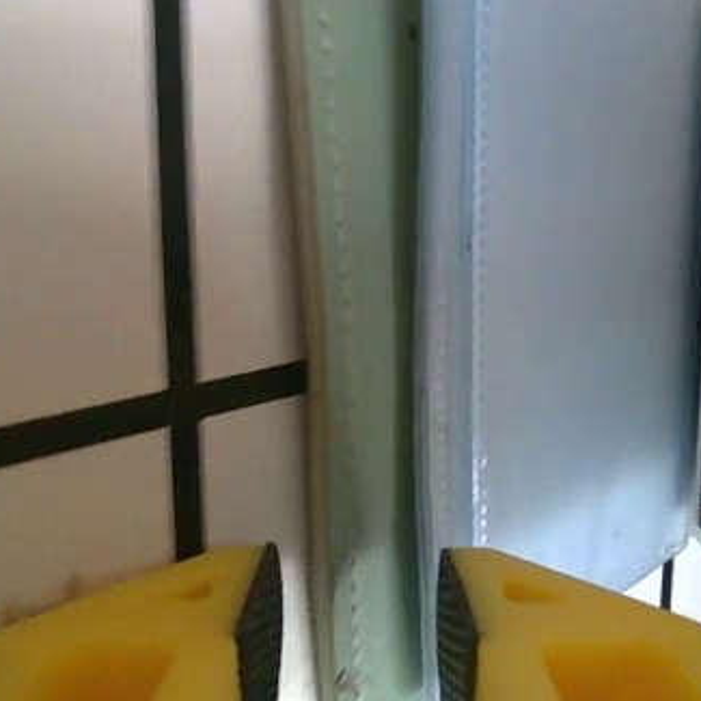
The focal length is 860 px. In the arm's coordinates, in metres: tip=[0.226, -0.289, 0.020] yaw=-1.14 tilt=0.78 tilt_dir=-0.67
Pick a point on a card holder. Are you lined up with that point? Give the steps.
Card holder: pixel (352, 294)
Where the gripper would land if it went straight down: (323, 564)
Gap right in the image ≈ 0.003 m
Gap up in the image ≈ 0.031 m
Image right, in the arm's axes = (cos(yaw), sin(yaw)) = (cos(-1.14), sin(-1.14)) = (0.418, -0.909)
Image up, in the arm's axes = (-sin(yaw), cos(yaw)) = (0.909, 0.418)
Move = gap right × image right + gap up × image up = 0.003 × (0.418, -0.909) + 0.031 × (0.909, 0.418) = (0.029, 0.010) m
New position = tip + move = (0.226, -0.289) + (0.029, 0.010) = (0.255, -0.279) m
Distance to move = √(0.029² + 0.010²) = 0.031 m
Lined up (within 0.02 m)? 0.031 ≥ 0.02, so no
